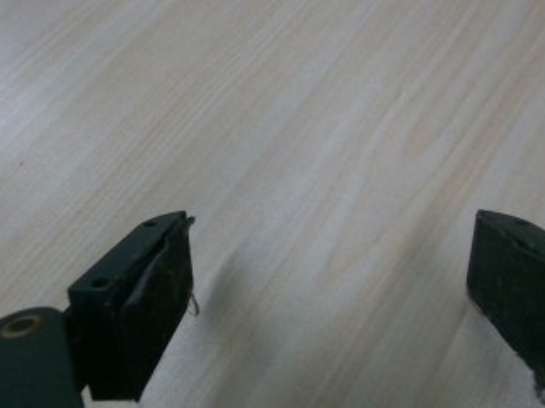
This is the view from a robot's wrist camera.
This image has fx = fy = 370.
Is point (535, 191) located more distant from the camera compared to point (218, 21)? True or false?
False
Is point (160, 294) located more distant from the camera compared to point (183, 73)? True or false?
False
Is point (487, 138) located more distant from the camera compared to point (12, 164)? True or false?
False
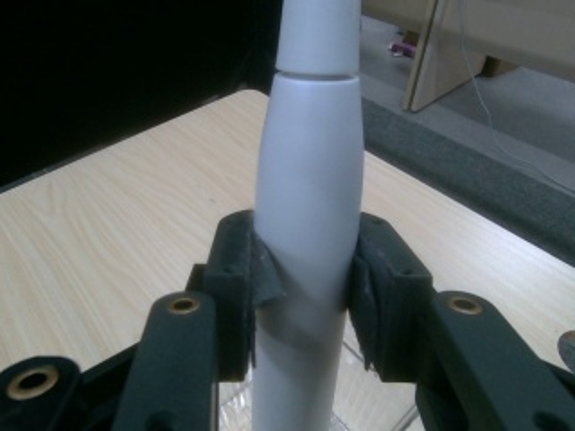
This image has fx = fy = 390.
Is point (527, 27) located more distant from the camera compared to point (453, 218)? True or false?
True
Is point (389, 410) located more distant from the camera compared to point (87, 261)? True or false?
False
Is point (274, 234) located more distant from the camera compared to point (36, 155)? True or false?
False
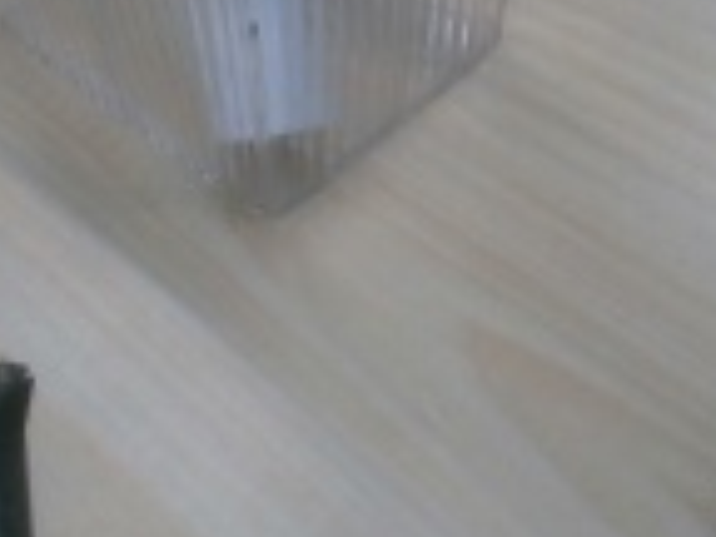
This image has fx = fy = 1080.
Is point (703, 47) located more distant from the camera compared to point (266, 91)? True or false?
True
